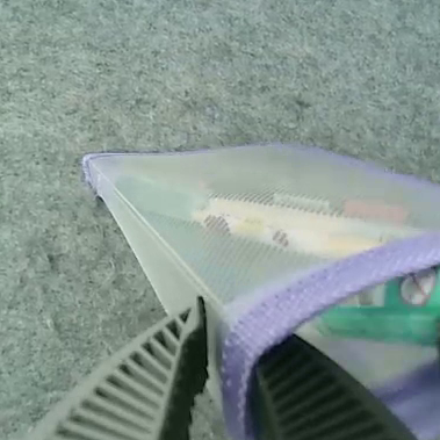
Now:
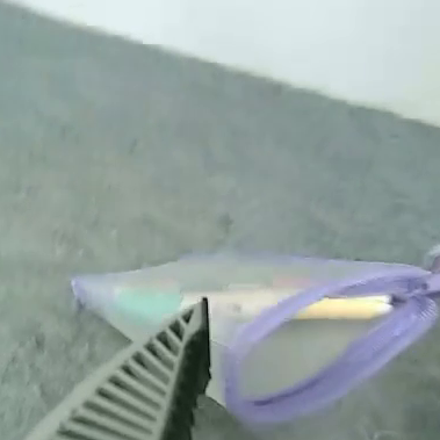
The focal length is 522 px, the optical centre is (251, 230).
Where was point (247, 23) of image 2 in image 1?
out of view
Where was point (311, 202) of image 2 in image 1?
[413, 79]
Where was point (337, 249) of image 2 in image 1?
[439, 146]
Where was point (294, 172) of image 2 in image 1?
[394, 34]
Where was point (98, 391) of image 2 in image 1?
on the gripper
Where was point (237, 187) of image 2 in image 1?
[316, 54]
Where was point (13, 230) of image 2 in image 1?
[20, 107]
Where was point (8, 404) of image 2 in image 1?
[17, 335]
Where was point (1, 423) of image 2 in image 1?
[9, 357]
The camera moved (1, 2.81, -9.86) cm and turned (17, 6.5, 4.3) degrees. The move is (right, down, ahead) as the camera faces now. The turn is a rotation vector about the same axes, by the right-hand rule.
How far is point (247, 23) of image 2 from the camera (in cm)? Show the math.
Same point in image 1: out of view, so can't triangulate
Depth ≈ 53.1 cm
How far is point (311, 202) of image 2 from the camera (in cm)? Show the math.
Same point in image 1: (413, 79)
Lens distortion: small
With the camera's turn undone = (413, 79) rotated by (-17, -6.5, -4.3) degrees = (339, 231)
Disparity in y = 231 - 202 = 29 px
Pixels from centre = 231 - 230 = 1 px
Depth = (focal length · move down - pixels from centre · move ahead) / disparity = (522 · 2.81 - 1 · (-9.86)) / 29 = (1466.82 - (-9.86)) / 29 = 1476.68 / 29 = 50.9 cm
